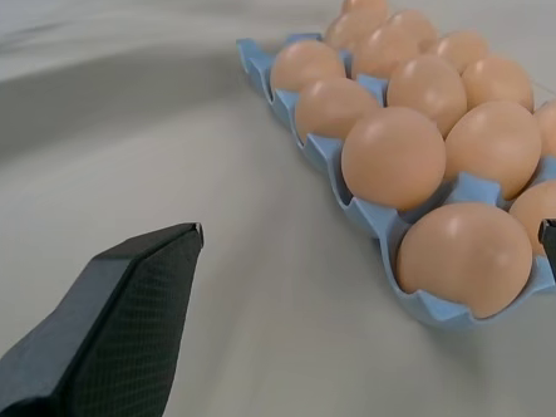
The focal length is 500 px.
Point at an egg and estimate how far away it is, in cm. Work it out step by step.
Pixel: (466, 254)
Edge pixels: (407, 233), (527, 277)
Size in pixels = sqrt((527 - 407)^2 + (277 - 233)^2) = 128 px
True size ≈ 4.3 cm
Distance = focal length * true size / size in pixels = 500 * 4.3 / 128 = 16.8 cm
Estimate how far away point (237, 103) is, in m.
0.309
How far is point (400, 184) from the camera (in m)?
0.190
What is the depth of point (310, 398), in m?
0.155
